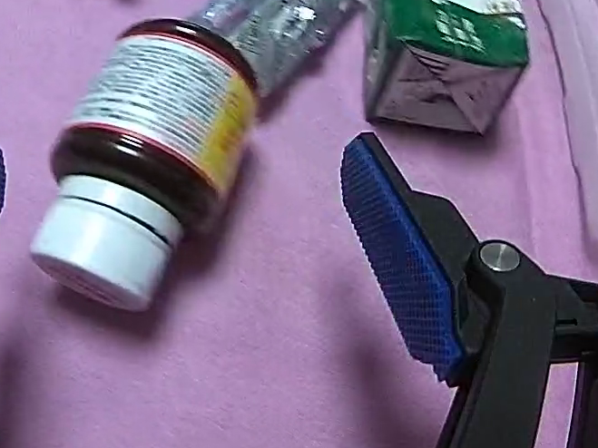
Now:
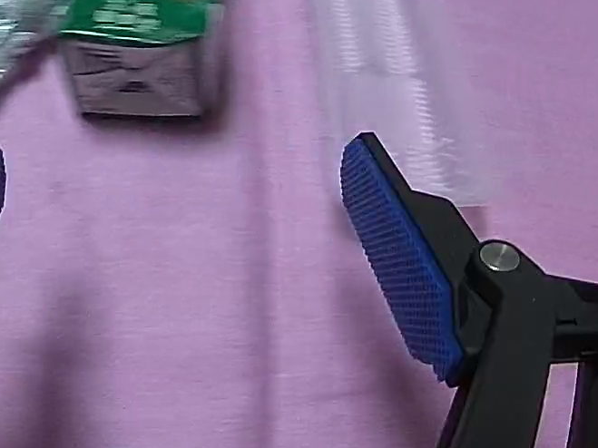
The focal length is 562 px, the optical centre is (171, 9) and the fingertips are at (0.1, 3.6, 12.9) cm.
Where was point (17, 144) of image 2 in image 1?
[308, 141]
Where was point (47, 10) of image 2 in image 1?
[337, 5]
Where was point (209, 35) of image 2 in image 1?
[526, 61]
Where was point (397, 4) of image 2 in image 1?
out of view
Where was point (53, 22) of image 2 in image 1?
[340, 18]
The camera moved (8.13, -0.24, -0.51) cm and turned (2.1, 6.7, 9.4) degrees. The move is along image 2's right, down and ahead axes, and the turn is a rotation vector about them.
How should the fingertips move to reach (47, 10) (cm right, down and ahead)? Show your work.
In image 1: (337, 5)
Lens distortion: small
Corrected for the turn = (337, 5) rotated by (-2.1, -6.7, -9.4) degrees = (267, 4)
Shift in x = 267 - 47 = 220 px
Pixels from centre = 267 - 171 = 96 px
Depth = (focal length × move right - pixels from centre × move ahead) / shift = (562 × 8.13 - 96 × (-0.51)) / 220 = (4569.06 - (-48.96)) / 220 = 4618.02 / 220 = 21.0 cm
Right of the camera = (x - centre x) × depth / focal length = (47 - 171) × 21.0 / 562 = -4.6 cm
Down from the camera = (y - centre y) × depth / focal length = (10 - 9) × 21.0 / 562 = 0.0 cm
Offset = (right, down, depth) - fingertips = (-4.6, 0.0, 21.0) - (0.1, 3.6, 12.9) = (-4.7, -3.6, 8.1) cm
Between the fingers? no
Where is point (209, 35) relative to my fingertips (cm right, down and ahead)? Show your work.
In image 1: (526, 61)
Lens distortion: too large to triangulate
Depth by eye ≈ 16.3 cm
Right of the camera = (x - centre x) × depth / focal length = (209 - 171) × 16.3 / 562 = 1.1 cm
Down from the camera = (y - centre y) × depth / focal length = (35 - 9) × 16.3 / 562 = 0.8 cm
Offset = (right, down, depth) - fingertips = (1.1, 0.8, 16.3) - (0.1, 3.6, 12.9) = (1.0, -2.8, 3.4) cm
Between the fingers? no
